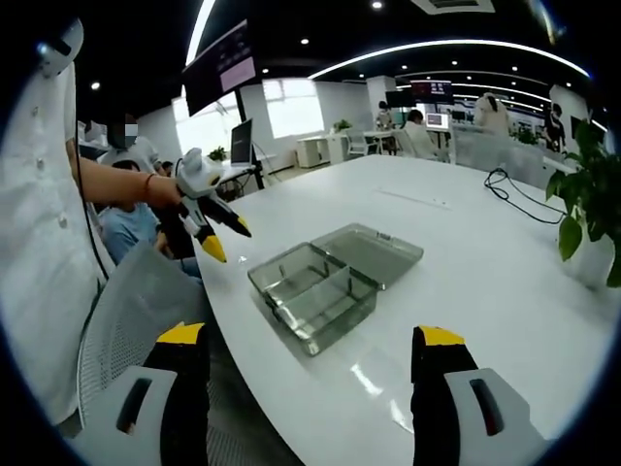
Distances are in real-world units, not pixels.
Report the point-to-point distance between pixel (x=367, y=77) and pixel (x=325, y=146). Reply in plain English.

Roughly 9 feet.

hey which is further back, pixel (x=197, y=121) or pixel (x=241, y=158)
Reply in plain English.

Pixel (x=197, y=121) is the more distant one.

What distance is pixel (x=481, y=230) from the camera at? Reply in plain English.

1 foot from the camera.

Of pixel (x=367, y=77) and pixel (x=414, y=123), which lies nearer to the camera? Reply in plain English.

That's pixel (x=414, y=123).

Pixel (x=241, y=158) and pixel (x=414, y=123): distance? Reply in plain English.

Close to 6 feet.

